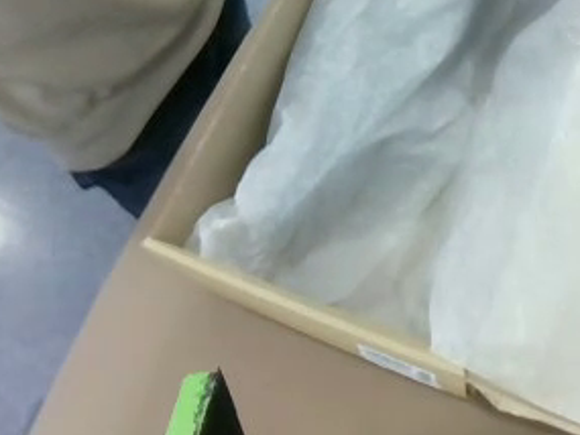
| the spot at pixel (442, 70) to the box located at (312, 324) dist | 0.19 meters |
| viewer distance to the box located at (312, 324) | 0.43 meters |
| the spot at pixel (442, 70) depth from viewpoint | 0.49 meters |
| viewer distance to the spot at pixel (271, 76) | 0.53 meters |
| the spot at pixel (233, 19) range from camera | 0.82 meters |
| distance from camera to the spot at pixel (123, 228) | 1.71 meters |
| the spot at pixel (334, 100) distance from the spot at pixel (271, 76) | 0.08 meters |
| camera-to-spot at pixel (294, 242) distance | 0.50 meters |
